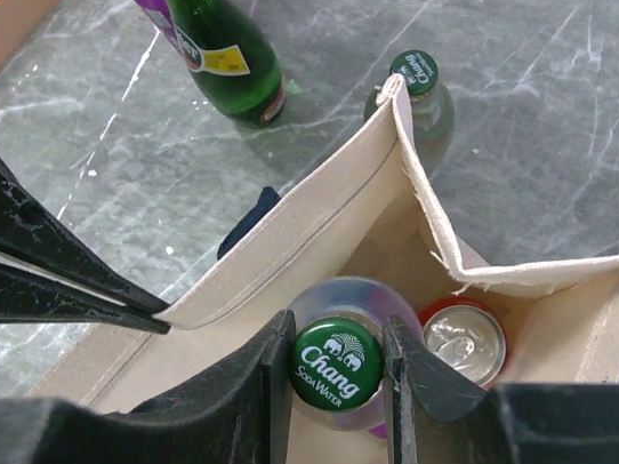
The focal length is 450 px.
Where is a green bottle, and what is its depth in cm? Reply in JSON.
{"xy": [230, 58], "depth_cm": 31.7}
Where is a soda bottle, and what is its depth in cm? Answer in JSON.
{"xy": [433, 105], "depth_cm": 26.9}
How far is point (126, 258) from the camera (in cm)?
42.6
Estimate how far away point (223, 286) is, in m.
0.189
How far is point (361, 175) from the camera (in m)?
0.181
